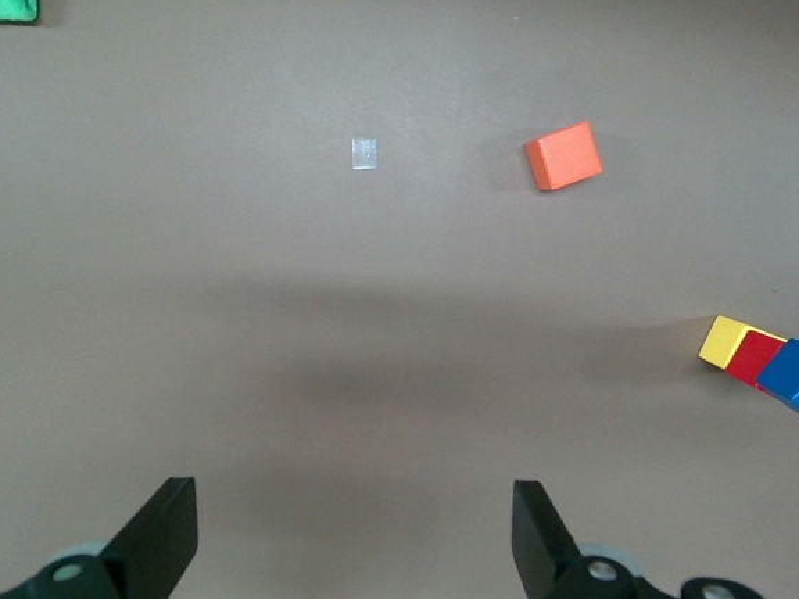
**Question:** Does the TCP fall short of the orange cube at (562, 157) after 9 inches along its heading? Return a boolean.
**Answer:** true

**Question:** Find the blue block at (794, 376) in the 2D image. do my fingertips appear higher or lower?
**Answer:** In the 2D image, the fingertips appear lower than the blue block at (794, 376).

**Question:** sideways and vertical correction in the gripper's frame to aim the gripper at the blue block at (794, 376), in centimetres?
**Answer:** Move the gripper 34.4 centimetres to the right and 3.5 centimetres down.

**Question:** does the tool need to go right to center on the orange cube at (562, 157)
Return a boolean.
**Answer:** true

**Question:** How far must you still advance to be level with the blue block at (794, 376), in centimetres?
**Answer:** About 27.5 centimetres.

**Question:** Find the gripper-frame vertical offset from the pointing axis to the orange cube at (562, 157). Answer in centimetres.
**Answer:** It's 15.4 centimetres up in the gripper's frame.

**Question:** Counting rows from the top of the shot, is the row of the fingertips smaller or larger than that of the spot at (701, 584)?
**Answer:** The row number is smaller for the fingertips.

